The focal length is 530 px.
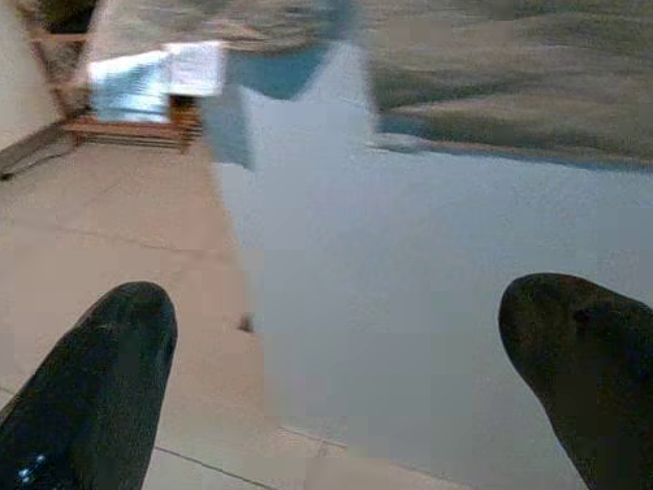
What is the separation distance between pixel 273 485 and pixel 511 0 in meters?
0.78

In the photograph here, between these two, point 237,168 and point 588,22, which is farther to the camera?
point 237,168

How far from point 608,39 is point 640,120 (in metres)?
0.07

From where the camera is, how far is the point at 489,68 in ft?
1.53

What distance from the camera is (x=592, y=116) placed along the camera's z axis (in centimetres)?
46.4

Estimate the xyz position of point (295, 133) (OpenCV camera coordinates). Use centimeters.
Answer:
(-3.4, -12.4, 59.5)

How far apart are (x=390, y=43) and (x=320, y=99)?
0.350 feet

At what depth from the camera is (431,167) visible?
0.56 m

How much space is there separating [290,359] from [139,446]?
0.78m

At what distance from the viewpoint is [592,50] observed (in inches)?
17.12

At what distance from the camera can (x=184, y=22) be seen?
1.763 feet

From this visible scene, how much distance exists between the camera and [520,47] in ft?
1.48

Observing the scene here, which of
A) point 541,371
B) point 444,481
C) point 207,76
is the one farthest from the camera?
point 444,481

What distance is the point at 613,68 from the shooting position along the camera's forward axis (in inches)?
17.21

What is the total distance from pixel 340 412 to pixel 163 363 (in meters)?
0.84

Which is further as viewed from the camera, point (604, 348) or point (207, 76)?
point (207, 76)

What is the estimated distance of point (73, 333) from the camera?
0.251ft

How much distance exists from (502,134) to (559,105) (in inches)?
2.12

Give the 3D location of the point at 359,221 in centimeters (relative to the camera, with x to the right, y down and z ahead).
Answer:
(3.9, -2.7, 63.5)

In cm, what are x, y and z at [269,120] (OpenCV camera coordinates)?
(-6.4, -13.9, 59.8)

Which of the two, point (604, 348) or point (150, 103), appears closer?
point (604, 348)

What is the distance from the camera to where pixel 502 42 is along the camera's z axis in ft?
1.48

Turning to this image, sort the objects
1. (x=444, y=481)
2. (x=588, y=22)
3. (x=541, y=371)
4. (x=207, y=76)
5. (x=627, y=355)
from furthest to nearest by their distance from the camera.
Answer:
(x=444, y=481), (x=207, y=76), (x=588, y=22), (x=541, y=371), (x=627, y=355)
